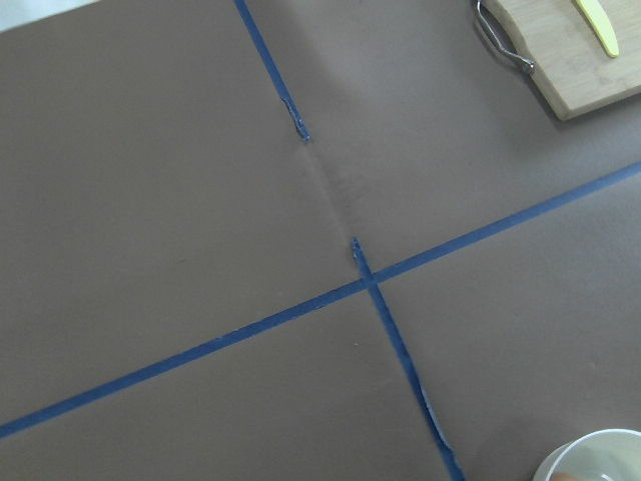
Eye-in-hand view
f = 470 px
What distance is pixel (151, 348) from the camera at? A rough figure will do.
38 cm.
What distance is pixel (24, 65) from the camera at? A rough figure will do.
47 cm.
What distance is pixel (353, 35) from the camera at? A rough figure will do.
49 cm.
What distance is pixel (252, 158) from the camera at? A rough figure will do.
44 cm.
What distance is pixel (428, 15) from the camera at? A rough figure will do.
50 cm.
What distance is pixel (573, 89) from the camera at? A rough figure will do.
45 cm.
